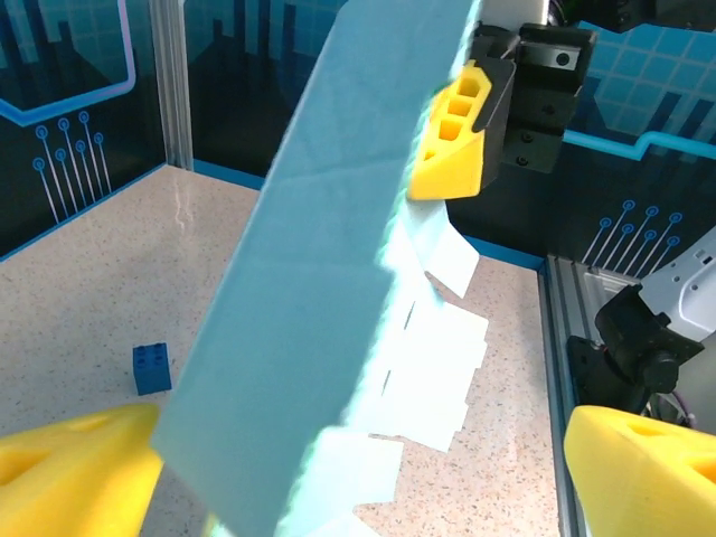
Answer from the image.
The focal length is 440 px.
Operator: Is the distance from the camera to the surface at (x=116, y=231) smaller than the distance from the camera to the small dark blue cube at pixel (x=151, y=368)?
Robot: No.
